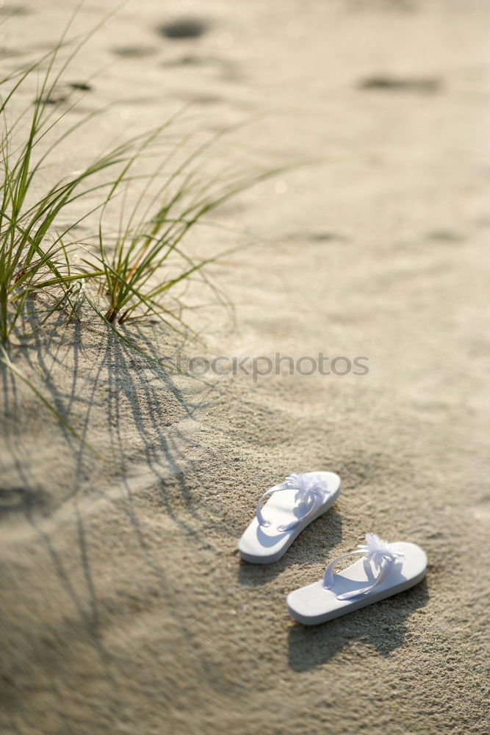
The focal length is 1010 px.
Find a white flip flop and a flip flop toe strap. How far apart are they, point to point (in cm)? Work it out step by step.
White flip flop: pixel (360, 581), depth ≈ 140.7 cm
Flip flop toe strap: pixel (369, 553), depth ≈ 141.9 cm
Difference across the image ≈ 3.9 cm
Depth difference = 141.9 − 140.7 = 1.2 cm
Straight-line distance = √(difference across the image² + depth difference²) = √(3.9² + 1.2²) = 4.1 cm
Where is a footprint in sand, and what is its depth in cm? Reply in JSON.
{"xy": [401, 84], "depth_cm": 338.6}
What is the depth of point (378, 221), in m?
2.538
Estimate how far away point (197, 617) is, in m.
1.286
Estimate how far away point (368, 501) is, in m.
1.606
